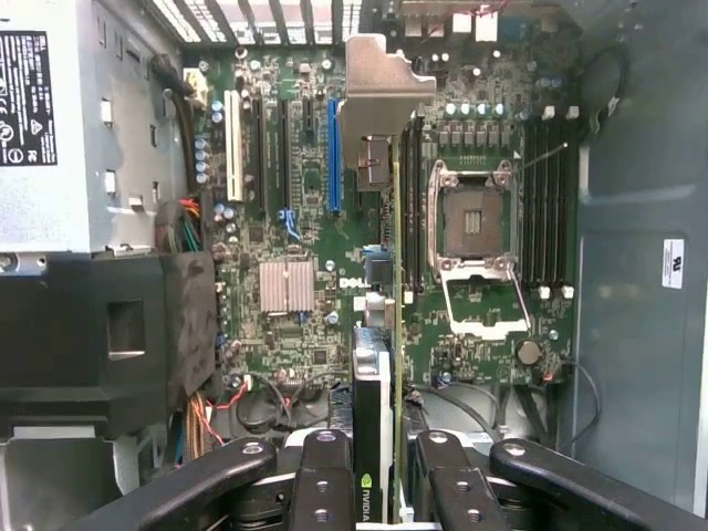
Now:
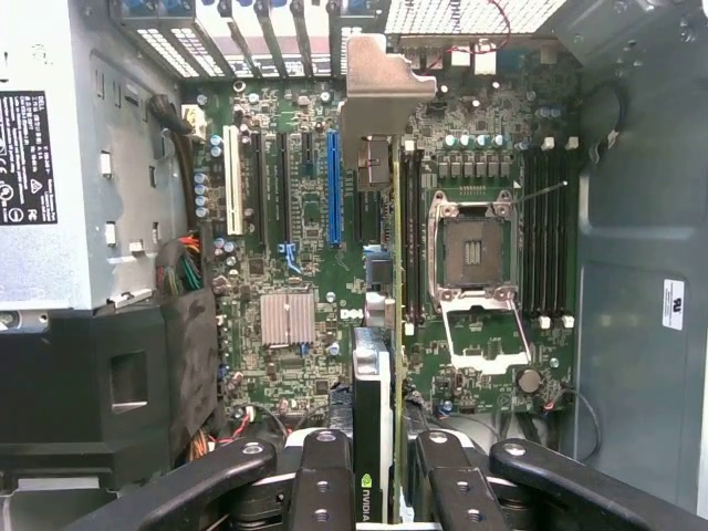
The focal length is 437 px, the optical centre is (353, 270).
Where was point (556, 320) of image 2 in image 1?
[556, 290]
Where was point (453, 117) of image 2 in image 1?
[453, 87]
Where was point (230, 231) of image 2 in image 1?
[230, 197]
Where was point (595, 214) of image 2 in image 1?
[595, 183]
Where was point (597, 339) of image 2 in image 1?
[597, 310]
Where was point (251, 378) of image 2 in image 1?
[249, 347]
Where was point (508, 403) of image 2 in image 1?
[507, 375]
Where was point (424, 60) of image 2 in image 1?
[425, 28]
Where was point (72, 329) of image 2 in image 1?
[70, 270]
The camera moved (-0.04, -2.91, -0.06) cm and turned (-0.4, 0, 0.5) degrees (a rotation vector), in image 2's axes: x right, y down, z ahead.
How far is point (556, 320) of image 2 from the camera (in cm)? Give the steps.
Same point in image 1: (556, 290)
Lens distortion: small
With the camera's turn undone = (556, 290) rotated by (0.4, 0, -0.5) degrees = (556, 285)
Disparity in y = 285 - 320 = -35 px
Pixels from centre = 285 - 270 = 15 px
Depth = (focal length × move down - pixels from centre × move ahead) / disparity = (437 × (-2.91) - 15 × (-0.06)) / (-35) = (-1271.67 - (-0.9)) / (-35) = -1270.77 / (-35) = 36.3 cm
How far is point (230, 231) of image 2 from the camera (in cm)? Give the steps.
Same point in image 1: (230, 197)
Lens distortion: small
With the camera's turn undone = (230, 197) rotated by (0.4, 0, -0.5) degrees = (229, 195)
Disparity in y = 195 - 231 = -36 px
Pixels from centre = 195 - 270 = -75 px
Depth = (focal length × move down - pixels from centre × move ahead) / disparity = (437 × (-2.91) - (-75) × (-0.06)) / (-36) = (-1271.67 - 4.5) / (-36) = -1276.17 / (-36) = 35.4 cm
